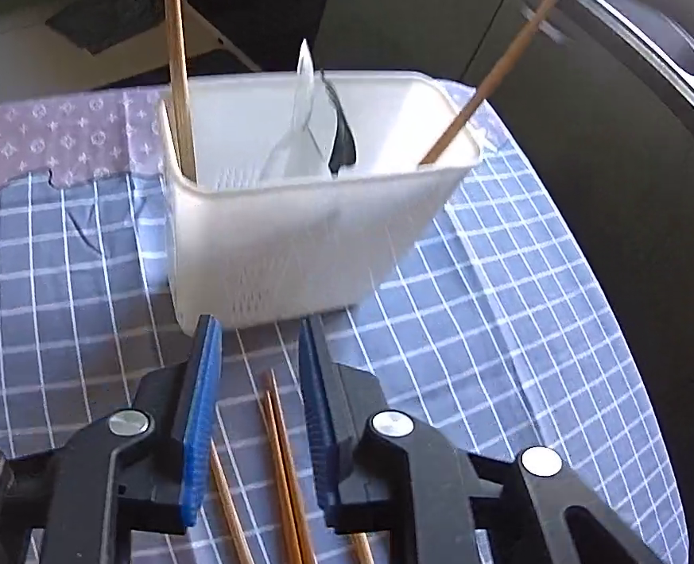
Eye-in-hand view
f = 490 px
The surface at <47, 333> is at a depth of 27cm.
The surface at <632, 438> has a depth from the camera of 37cm.
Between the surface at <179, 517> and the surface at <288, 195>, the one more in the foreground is the surface at <179, 517>.
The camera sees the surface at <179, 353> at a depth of 29cm.
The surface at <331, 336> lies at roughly 33cm from the camera.
